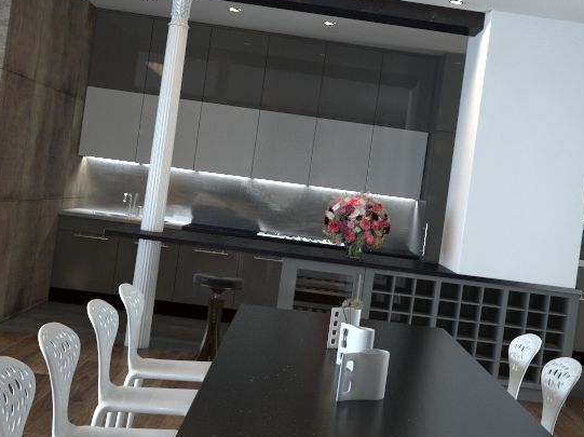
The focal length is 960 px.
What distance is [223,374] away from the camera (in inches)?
139

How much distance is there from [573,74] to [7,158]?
14.7ft

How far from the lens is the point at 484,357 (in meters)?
7.47

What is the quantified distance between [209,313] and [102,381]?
120 inches

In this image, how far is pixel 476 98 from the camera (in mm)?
7468

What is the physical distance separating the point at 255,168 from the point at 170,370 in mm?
5242

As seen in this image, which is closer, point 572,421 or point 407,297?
point 572,421

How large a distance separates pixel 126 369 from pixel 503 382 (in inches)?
113

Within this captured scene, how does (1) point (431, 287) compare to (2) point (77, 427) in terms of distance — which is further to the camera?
(1) point (431, 287)

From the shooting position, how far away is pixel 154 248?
25.5 feet

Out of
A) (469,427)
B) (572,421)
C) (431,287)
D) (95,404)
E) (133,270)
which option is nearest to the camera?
(469,427)

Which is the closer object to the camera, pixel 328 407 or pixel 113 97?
pixel 328 407

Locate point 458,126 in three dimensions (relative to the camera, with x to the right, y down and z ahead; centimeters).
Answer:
(144, -80, 821)

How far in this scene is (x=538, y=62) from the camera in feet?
23.9

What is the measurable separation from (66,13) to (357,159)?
3.22 metres

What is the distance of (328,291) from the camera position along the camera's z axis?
740cm

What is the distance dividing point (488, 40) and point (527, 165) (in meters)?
1.02

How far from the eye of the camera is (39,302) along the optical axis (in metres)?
9.35

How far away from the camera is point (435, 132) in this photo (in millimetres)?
9578

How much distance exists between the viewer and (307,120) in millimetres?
9977

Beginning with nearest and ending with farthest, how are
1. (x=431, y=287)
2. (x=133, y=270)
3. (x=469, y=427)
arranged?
(x=469, y=427)
(x=431, y=287)
(x=133, y=270)

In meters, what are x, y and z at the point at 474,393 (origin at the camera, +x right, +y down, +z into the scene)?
(0.72, 0.69, 3.75)

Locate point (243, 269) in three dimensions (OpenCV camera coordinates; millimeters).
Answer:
(-478, 503, 9616)
